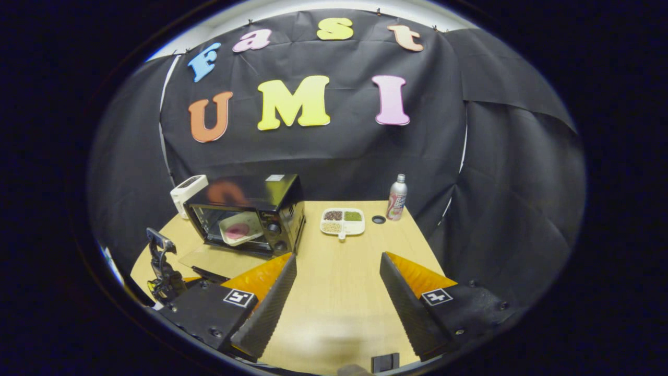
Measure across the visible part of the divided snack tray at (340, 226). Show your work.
Physical size ≈ 15.5 cm
Opposite edges: (320, 224), (364, 224)
Size in pixels = 364 − 320 = 44 px
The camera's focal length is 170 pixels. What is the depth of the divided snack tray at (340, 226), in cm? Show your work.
Depth = focal length × physical size ÷ size in pixels = 170 × 15.5 ÷ 44 = 59.9 cm
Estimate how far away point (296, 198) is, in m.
0.502
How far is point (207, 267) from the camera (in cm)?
35.6
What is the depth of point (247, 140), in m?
0.703
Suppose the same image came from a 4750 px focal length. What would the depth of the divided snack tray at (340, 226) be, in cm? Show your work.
Depth = focal length × physical size ÷ size in pixels = 4750 × 15.5 ÷ 44 = 1673.3 cm
